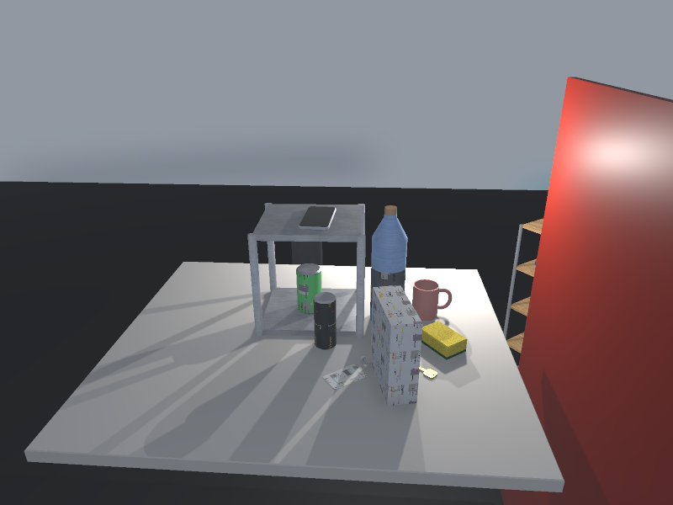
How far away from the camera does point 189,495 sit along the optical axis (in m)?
1.96

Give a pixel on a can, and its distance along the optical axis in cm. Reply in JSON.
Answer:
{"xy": [325, 321], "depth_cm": 118.0}

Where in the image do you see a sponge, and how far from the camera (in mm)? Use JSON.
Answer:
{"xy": [443, 340], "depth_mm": 1189}

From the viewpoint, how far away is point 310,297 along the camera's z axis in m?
1.32

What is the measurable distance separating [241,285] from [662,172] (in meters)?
1.10

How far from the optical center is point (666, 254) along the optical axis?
0.90 m

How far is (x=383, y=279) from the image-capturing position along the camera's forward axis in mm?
1258

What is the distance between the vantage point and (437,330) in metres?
1.23

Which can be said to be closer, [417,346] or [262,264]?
[417,346]

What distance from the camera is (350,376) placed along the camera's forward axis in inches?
44.18

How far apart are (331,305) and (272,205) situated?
1.158 feet

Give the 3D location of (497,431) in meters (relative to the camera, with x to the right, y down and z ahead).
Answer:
(0.308, 0.342, 0.968)

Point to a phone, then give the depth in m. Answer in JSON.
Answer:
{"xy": [317, 218], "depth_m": 1.246}

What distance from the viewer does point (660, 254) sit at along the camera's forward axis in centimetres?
91.5

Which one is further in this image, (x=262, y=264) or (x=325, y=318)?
(x=262, y=264)

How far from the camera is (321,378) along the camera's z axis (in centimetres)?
111.9

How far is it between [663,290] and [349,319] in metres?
0.70

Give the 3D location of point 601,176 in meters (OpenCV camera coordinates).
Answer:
(0.609, -0.175, 1.160)

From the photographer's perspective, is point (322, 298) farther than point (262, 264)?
No

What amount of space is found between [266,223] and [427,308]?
0.47 meters
